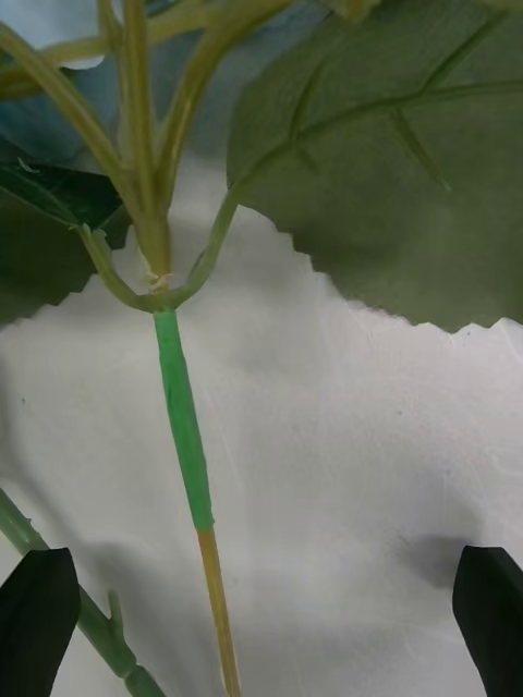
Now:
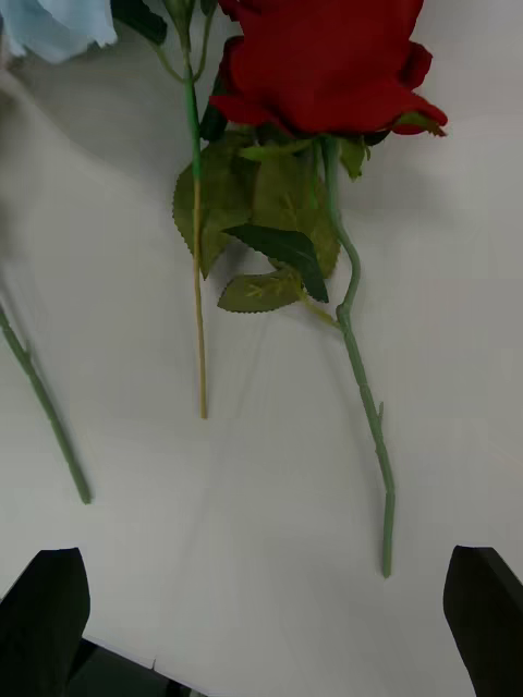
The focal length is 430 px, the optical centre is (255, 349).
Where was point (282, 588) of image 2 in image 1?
out of view
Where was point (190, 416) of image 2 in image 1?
out of view
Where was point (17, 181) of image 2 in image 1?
out of view
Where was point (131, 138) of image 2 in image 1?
out of view
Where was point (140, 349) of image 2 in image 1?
out of view
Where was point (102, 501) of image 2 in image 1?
out of view
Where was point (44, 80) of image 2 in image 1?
out of view
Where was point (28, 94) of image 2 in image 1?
out of view
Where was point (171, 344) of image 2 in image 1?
out of view
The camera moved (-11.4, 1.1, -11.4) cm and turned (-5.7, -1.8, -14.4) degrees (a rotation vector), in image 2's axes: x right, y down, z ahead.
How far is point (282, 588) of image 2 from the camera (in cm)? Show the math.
In image 1: out of view, so can't triangulate
Depth ≈ 27.9 cm
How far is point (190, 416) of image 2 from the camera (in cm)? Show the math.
In image 1: out of view, so can't triangulate
Depth ≈ 26.1 cm
